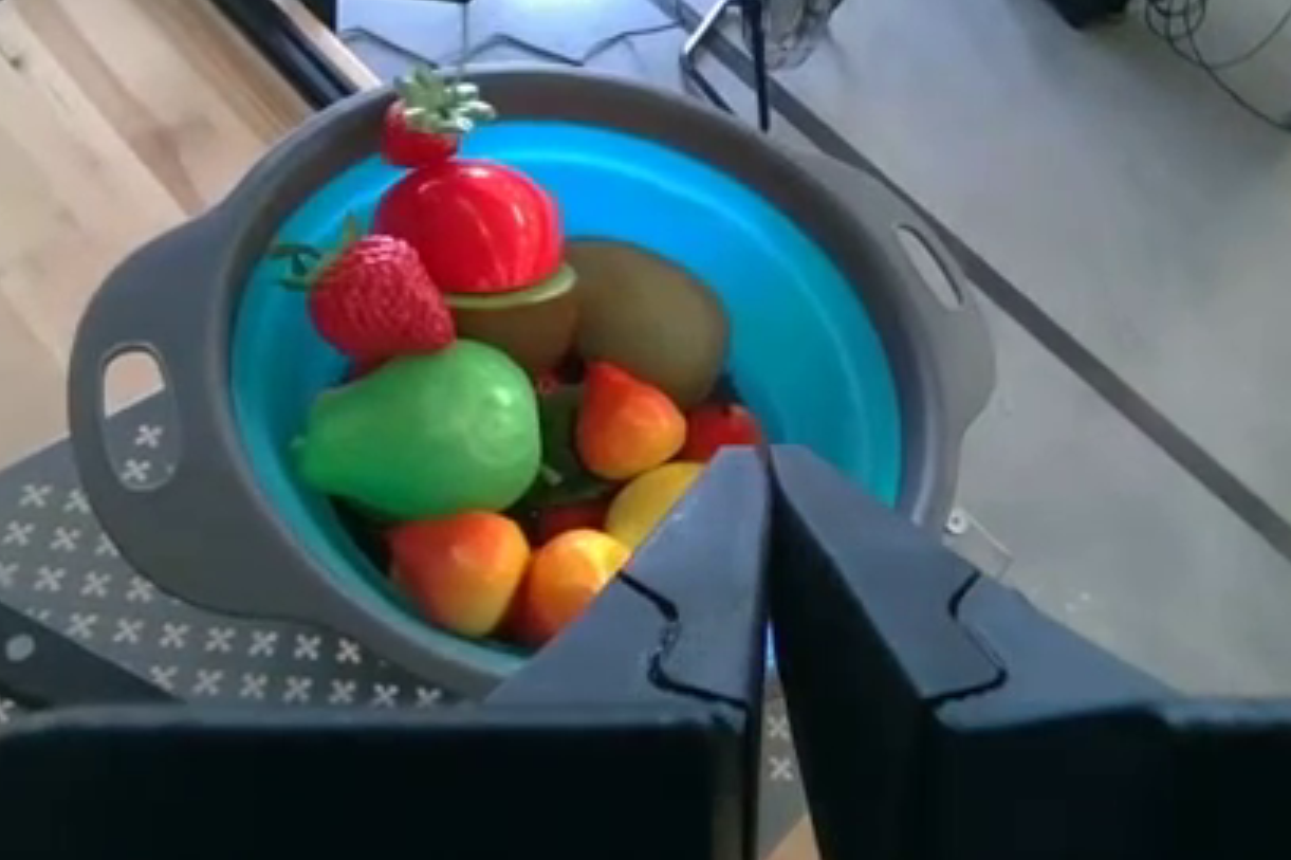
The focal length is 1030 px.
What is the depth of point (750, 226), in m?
0.34
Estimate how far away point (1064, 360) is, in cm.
192.7
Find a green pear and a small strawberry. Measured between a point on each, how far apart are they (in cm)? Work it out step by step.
Green pear: at (417, 445), depth ≈ 24.9 cm
Small strawberry: at (439, 109), depth ≈ 29.2 cm
Gap in the image plane ≈ 9.0 cm
Depth gap = 29.2 - 24.9 = 4.3 cm
Straight-line distance = sqrt(gap in the image plane^2 + depth gap^2) = sqrt(9.0^2 + 4.3^2) = 10.0 cm
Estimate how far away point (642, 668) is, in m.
0.06
